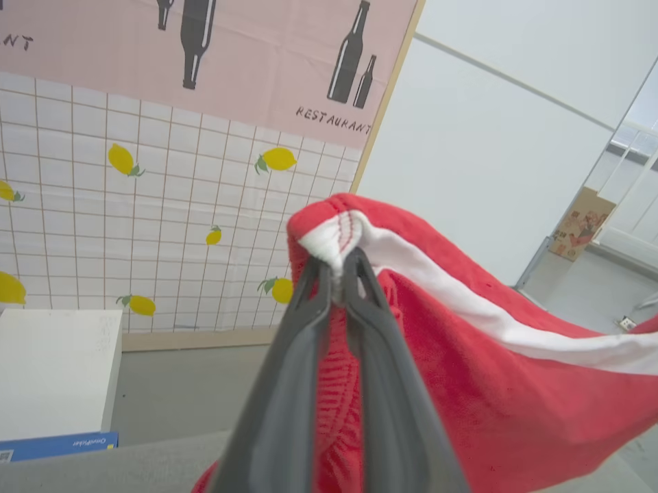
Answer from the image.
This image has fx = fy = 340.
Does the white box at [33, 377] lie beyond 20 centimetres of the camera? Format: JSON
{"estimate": true}
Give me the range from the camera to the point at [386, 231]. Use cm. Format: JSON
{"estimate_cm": 13.2}
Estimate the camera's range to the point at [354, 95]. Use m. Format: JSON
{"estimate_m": 0.664}
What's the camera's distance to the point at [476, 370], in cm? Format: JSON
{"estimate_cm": 14.2}
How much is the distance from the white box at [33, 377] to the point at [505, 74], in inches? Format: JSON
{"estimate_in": 51.0}
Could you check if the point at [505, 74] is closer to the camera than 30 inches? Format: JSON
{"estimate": false}
